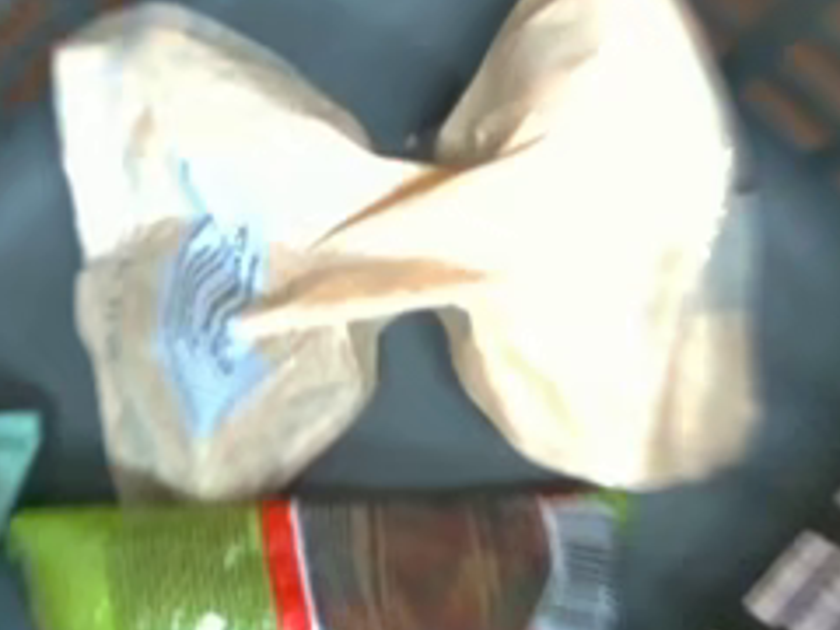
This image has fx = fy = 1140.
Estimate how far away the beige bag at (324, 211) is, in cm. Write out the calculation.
Physical size: about 16.5 cm
Edge pixels: (81, 234), (733, 175)
Apparent size = sqrt((733 - 81)^2 + (234 - 175)^2) = 655 px
Distance from the camera = focal length * physical size / apparent size = 1140 * 16.5 / 655 = 28.7 cm
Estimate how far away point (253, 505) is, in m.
0.287
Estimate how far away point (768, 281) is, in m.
0.306
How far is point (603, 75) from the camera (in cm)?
25.7
